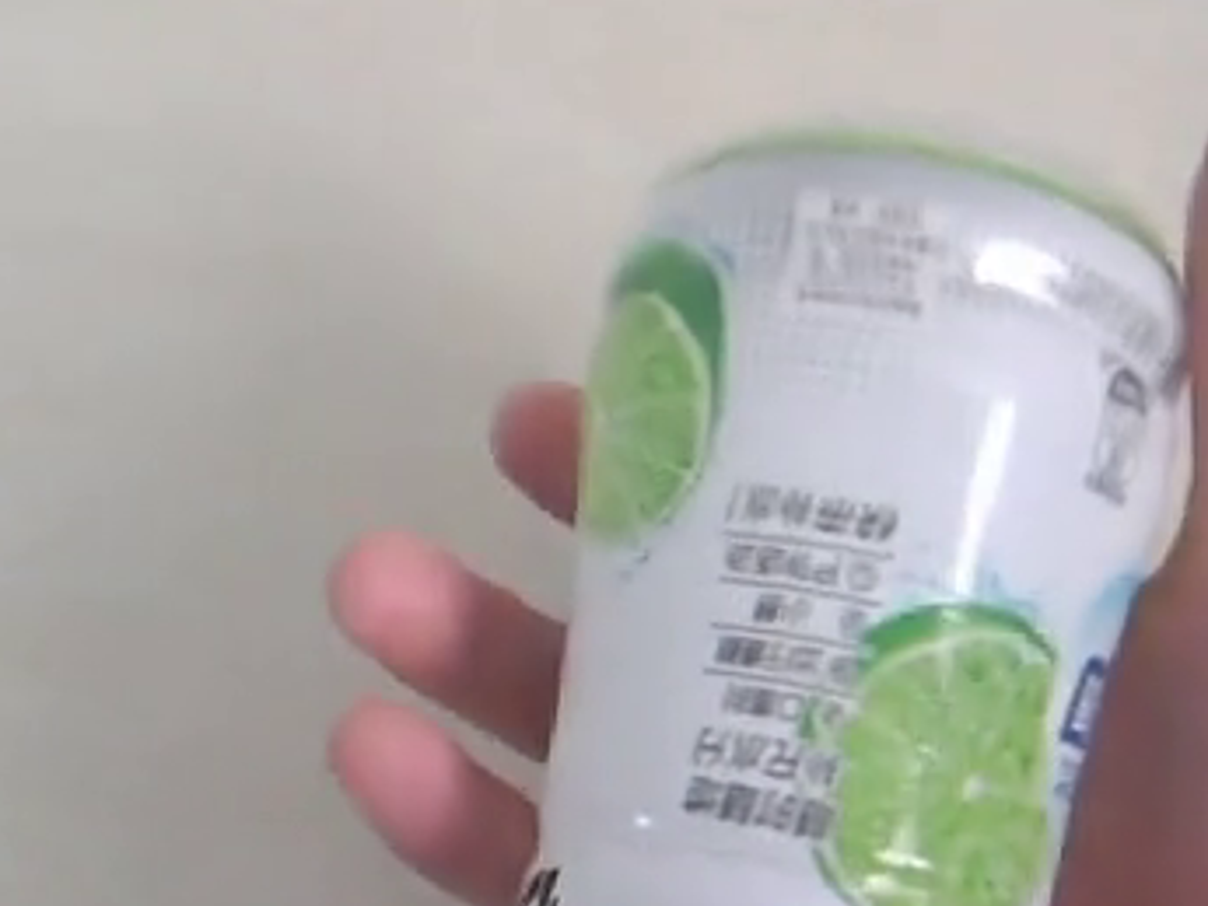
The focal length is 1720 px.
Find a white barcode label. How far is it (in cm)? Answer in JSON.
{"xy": [866, 253], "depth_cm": 15.0}
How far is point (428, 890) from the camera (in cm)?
29.5
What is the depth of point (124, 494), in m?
0.319
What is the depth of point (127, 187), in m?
0.332
